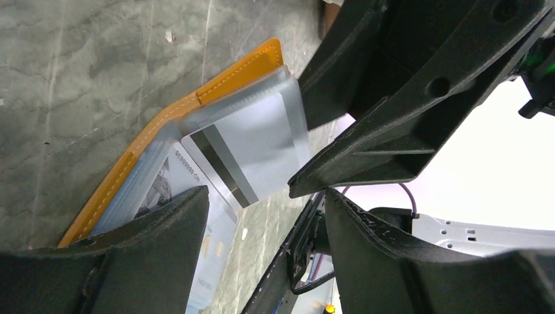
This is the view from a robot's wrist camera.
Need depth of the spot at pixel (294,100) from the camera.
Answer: ~14.2 cm.
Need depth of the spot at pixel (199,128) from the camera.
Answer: ~13.3 cm.
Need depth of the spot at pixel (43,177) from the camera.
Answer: ~9.1 cm.
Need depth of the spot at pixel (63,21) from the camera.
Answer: ~9.2 cm.
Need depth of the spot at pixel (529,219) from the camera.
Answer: ~57.0 cm.
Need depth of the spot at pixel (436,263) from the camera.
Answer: ~4.5 cm.
